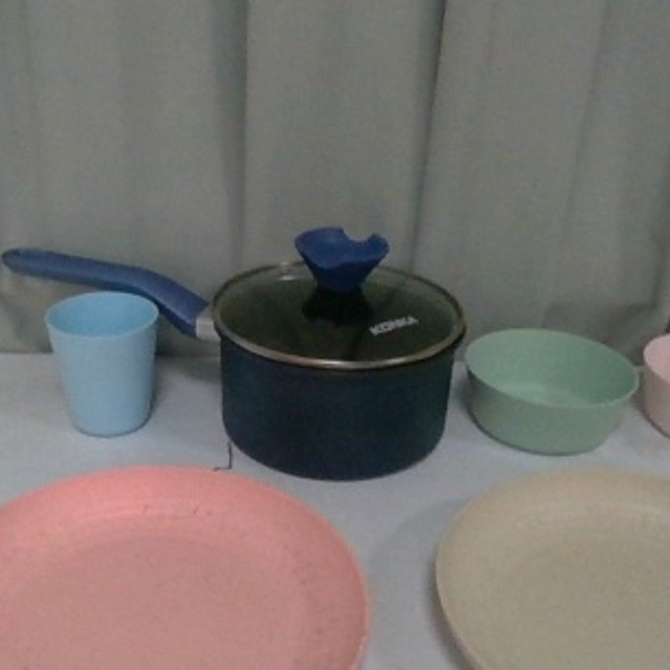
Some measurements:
The z-distance from the camera to the pink plate at (173, 611) is 19 inches.
In real life, the light blue cup at (122, 353) is about 4 inches long.
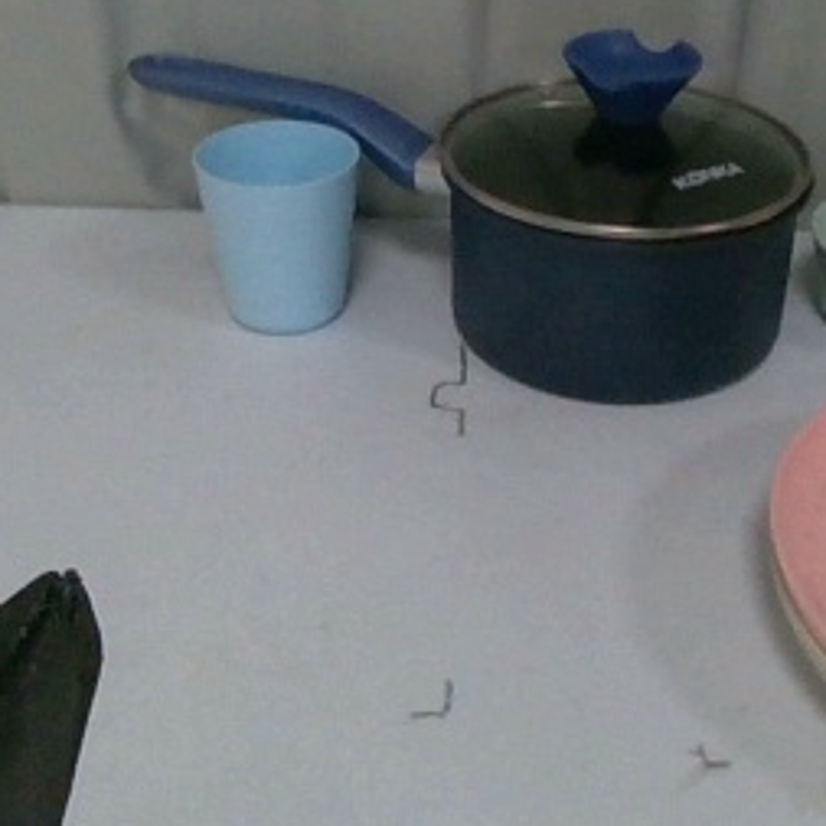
The z-distance from the camera to the pot at (605, 246) is 21 inches.
